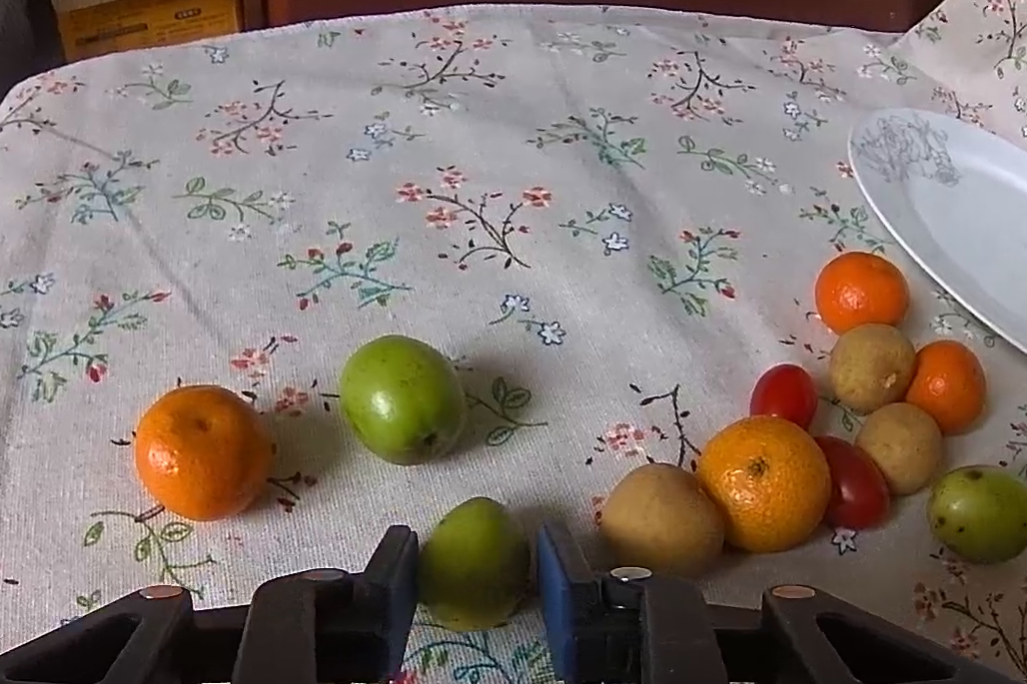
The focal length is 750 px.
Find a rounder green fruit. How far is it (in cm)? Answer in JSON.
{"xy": [401, 398], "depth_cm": 17.6}
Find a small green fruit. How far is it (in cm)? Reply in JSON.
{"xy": [474, 578], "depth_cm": 13.8}
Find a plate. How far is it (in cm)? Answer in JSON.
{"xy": [1023, 254], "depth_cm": 28.7}
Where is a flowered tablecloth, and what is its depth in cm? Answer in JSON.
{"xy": [484, 174], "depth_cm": 27.8}
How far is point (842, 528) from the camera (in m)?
0.185
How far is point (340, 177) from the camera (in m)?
0.271
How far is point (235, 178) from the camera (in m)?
0.266
